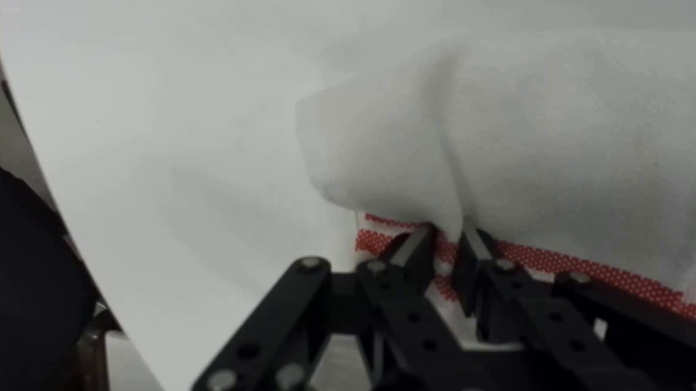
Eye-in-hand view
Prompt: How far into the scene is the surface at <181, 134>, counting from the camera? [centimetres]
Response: about 19.9 cm

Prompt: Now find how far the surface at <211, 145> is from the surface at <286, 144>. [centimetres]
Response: about 3.7 cm

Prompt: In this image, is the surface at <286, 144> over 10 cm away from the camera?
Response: yes

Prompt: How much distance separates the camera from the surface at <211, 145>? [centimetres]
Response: about 19.7 cm

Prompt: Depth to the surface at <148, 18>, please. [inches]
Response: about 7.2 in

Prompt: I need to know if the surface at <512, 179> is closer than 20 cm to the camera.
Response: yes

